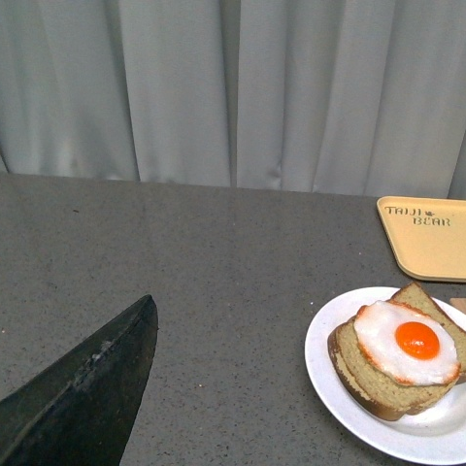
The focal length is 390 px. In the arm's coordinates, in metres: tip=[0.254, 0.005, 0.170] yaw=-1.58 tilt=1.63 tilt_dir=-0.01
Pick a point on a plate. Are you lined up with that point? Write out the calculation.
Plate: pixel (456, 431)
Where the gripper would land, going straight down: below the image
Offset right in the image ≈ 0.149 m
Offset up in the image ≈ 0.140 m
Image right, in the arm's axes = (cos(yaw), sin(yaw)) = (cos(-1.58), sin(-1.58)) = (-0.009, -1.000)
Image up, in the arm's axes = (-sin(yaw), cos(yaw)) = (1.000, -0.009)
Move = offset right * image right + offset up * image up = 0.149 * (-0.009, -1.000) + 0.140 * (1.000, -0.009) = (0.139, -0.150) m
Target = tip + move = (0.254, 0.005) + (0.139, -0.150) = (0.393, -0.145) m
Distance to move = sqrt(0.139^2 + (-0.150)^2) = 0.205 m
Lined up (within 0.02 m)? 0.205 >= 0.02, so no
